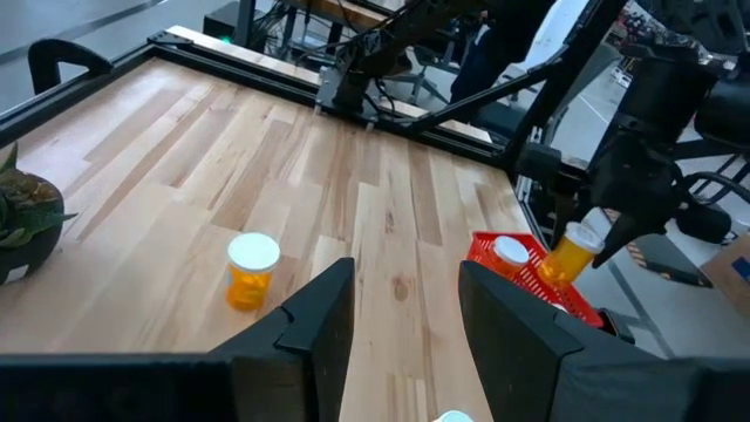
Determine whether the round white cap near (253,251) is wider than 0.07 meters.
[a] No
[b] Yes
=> [a] No
